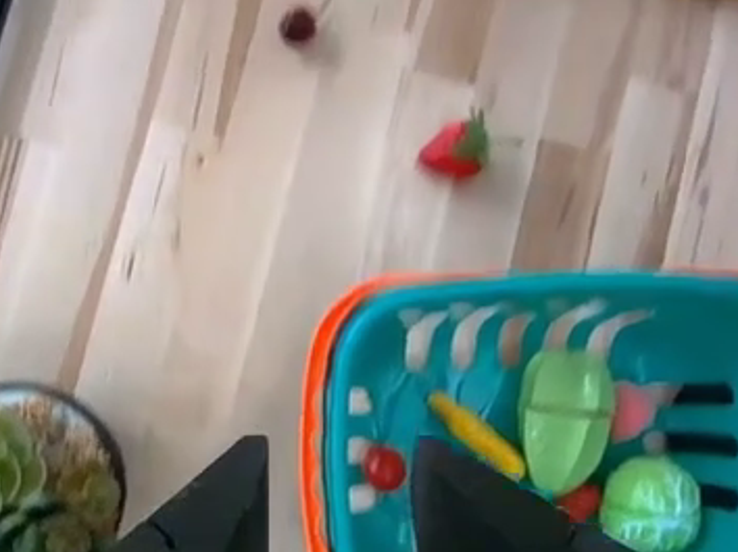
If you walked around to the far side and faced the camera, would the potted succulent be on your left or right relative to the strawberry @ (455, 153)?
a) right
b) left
a) right
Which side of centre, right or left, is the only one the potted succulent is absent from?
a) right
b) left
a) right
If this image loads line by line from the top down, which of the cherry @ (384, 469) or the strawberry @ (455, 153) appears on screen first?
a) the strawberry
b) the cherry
a) the strawberry
